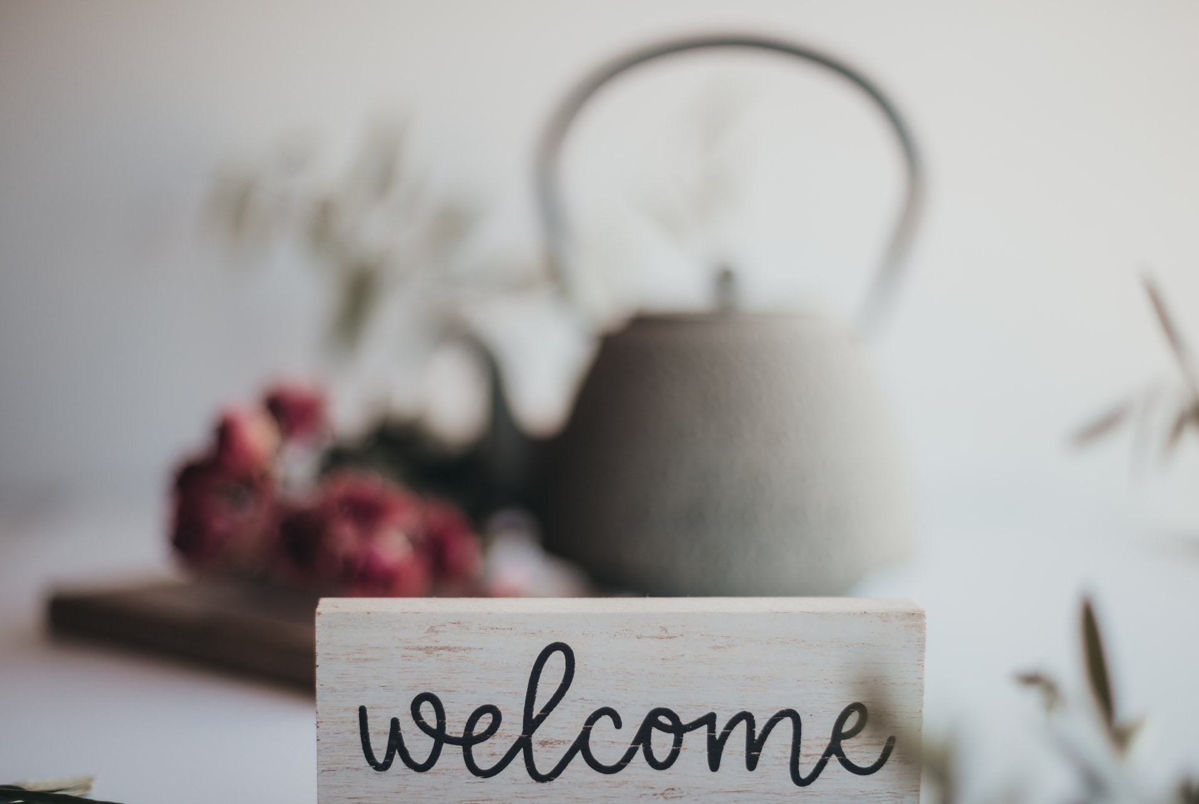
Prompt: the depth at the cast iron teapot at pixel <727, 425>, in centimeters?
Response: 37.5 centimeters

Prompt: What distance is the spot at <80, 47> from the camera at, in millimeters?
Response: 599 millimeters

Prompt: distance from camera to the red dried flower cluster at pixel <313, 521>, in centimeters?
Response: 40.6 centimeters

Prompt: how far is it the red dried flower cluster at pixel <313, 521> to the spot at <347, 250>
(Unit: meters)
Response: 0.238 meters

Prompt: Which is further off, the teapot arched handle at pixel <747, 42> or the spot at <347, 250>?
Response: the spot at <347, 250>

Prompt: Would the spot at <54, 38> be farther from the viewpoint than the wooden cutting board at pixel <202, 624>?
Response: yes

